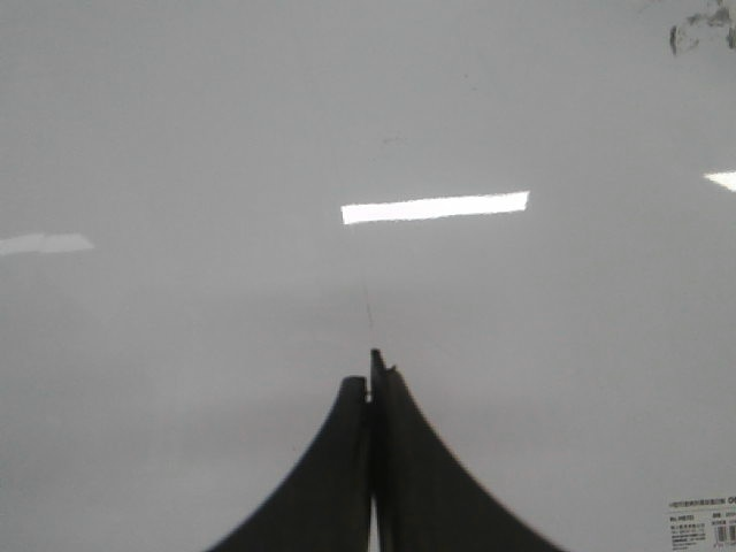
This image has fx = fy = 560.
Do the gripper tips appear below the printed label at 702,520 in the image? no
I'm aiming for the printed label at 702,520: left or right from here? right
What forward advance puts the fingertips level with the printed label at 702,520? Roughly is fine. 13 centimeters
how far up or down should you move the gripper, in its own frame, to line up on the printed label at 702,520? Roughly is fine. 15 centimeters down
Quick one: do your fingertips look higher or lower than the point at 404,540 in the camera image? higher
